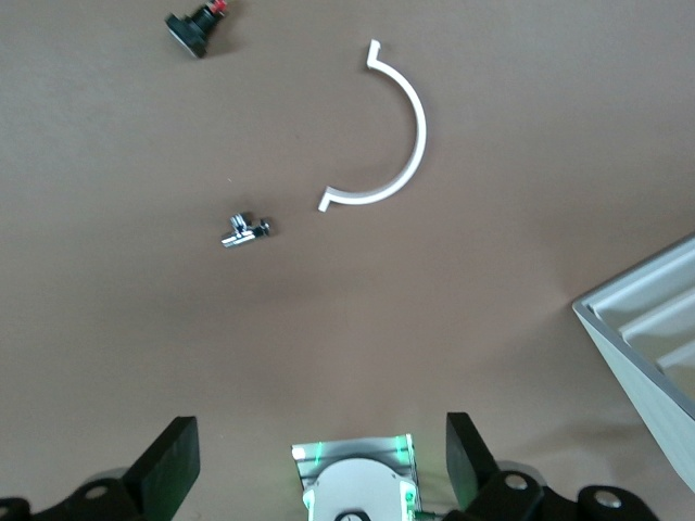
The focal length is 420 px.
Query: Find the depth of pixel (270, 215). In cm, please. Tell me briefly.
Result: The depth at pixel (270, 215) is 52.7cm.
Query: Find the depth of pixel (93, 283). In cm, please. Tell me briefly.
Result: The depth at pixel (93, 283) is 56.7cm.
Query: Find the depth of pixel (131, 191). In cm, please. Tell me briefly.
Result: The depth at pixel (131, 191) is 52.0cm.
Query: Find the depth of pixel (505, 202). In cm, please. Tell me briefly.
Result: The depth at pixel (505, 202) is 51.4cm.
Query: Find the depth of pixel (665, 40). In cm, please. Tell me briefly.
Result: The depth at pixel (665, 40) is 44.5cm.
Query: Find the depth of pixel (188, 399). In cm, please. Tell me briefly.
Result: The depth at pixel (188, 399) is 63.6cm.
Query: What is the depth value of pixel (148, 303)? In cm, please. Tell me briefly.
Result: Pixel (148, 303) appears at a camera distance of 57.7cm.
